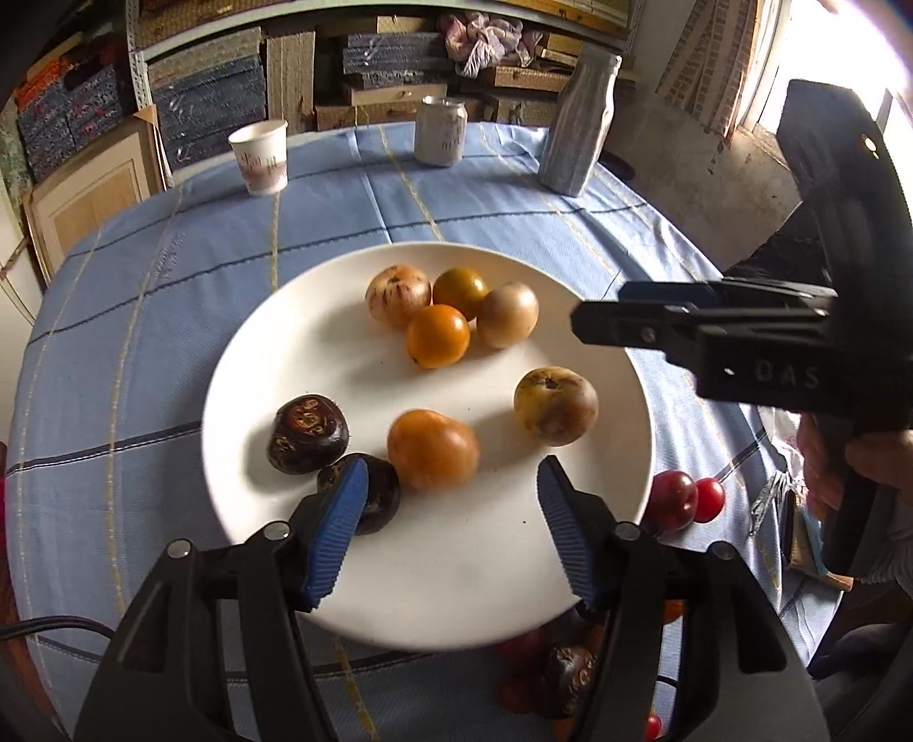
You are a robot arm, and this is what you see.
After a 90-degree counterclockwise rotation of the image, is the paper cup positioned below or above the orange fruit at (439, 331)?
below
If this photo were rotated 90 degrees counterclockwise, would the orange fruit at (439, 331) be below or above the paper cup?
above
With focus locked on the orange fruit at (439, 331), does the metal bottle at (585, 112) sit behind the focus or in front of the focus?
behind the focus
